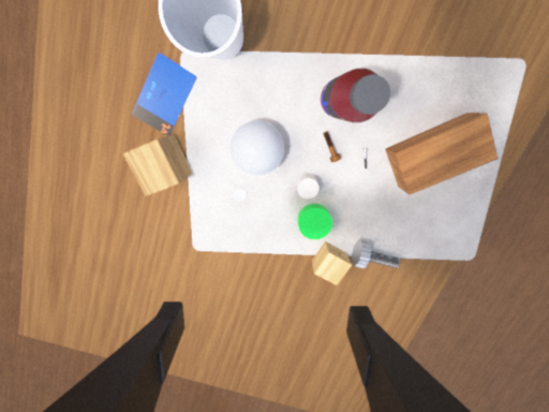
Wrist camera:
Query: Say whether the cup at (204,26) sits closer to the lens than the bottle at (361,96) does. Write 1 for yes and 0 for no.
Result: 0
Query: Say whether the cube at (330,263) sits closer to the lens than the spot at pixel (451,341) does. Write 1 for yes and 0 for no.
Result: 1
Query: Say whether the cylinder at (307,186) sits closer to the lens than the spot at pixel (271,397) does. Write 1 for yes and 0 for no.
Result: 1
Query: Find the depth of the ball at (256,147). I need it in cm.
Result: 33.7 centimetres from the camera.
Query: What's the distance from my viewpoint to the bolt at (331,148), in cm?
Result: I'd say 39.0 centimetres.
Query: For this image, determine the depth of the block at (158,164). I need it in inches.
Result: Its depth is about 14.0 inches.
